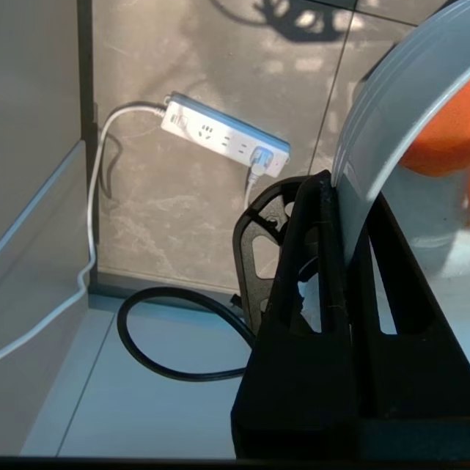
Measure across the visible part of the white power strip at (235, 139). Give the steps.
Physical size ~ 20.9 cm
Opposite edges: (166, 109), (286, 161)
Size in the image = sqrt((286 - 166)**2 + (161 - 109)**2) = 131 px
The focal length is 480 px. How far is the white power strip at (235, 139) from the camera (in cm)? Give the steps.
Distance = focal length * physical size / size in the image = 480 * 20.9 / 131 = 76.6 cm
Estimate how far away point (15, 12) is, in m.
0.448
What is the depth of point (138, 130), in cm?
79.2
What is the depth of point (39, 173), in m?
0.569
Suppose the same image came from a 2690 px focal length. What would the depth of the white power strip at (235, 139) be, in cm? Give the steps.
Distance = focal length * physical size / size in the image = 2690 * 20.9 / 131 = 429.2 cm
